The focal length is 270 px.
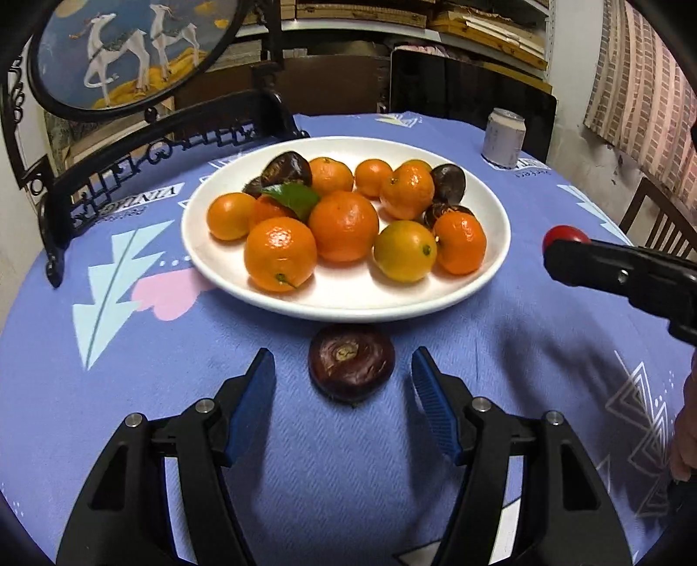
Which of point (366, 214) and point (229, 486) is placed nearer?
point (229, 486)

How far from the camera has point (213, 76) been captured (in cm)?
69.3

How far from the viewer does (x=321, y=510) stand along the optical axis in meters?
0.086

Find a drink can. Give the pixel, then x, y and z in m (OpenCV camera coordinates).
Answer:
(504, 137), at (0.241, -0.222, 0.308)

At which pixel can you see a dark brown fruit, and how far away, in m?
(351, 367), 0.114 m

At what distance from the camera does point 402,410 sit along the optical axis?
11.9 cm

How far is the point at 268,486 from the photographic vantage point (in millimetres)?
91

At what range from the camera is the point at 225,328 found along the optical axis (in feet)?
0.483

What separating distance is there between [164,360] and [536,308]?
0.832 ft

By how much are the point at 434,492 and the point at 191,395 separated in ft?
0.431

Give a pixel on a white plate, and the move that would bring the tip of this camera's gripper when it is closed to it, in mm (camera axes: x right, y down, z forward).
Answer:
(485, 276), offset (75, -39, -2)

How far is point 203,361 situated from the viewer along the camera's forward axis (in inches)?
5.21

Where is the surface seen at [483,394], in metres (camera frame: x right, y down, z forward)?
(0.075, 0.060, 0.123)

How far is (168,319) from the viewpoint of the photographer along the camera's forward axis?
0.149 m

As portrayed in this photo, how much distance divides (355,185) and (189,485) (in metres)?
0.241

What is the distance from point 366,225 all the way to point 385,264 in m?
0.026

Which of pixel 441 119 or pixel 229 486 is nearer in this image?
pixel 229 486

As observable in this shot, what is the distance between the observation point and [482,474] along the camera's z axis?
0.150 feet

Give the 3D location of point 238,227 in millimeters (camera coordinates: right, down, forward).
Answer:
(-73, -39, 171)

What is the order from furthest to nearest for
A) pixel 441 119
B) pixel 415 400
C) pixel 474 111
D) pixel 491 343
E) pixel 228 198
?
pixel 474 111, pixel 441 119, pixel 228 198, pixel 491 343, pixel 415 400
